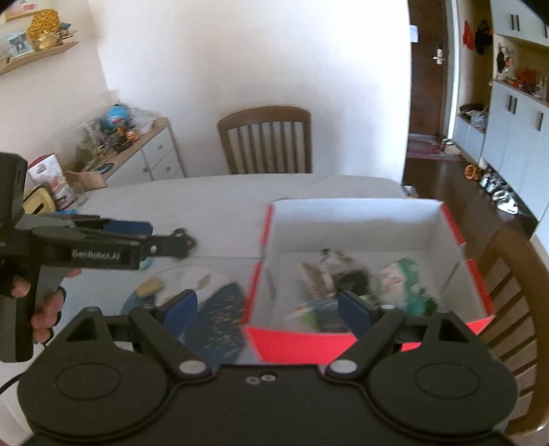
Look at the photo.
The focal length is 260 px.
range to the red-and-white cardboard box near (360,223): 39.7cm.
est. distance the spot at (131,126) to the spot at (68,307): 101.5cm.
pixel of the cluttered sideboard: (137,154)
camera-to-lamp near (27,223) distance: No lamp in this image.
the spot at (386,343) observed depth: 6.7cm.
